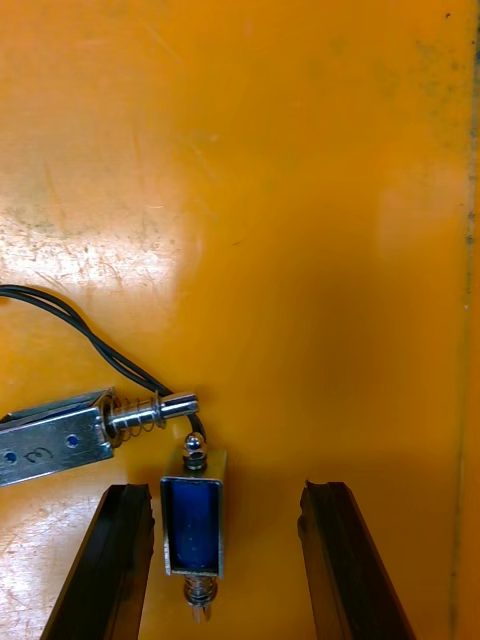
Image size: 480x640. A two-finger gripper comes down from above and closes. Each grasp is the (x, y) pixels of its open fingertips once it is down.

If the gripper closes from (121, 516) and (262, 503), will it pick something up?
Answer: Yes

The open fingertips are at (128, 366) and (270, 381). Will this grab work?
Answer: No

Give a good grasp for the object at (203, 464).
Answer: [[125, 485], [262, 486]]

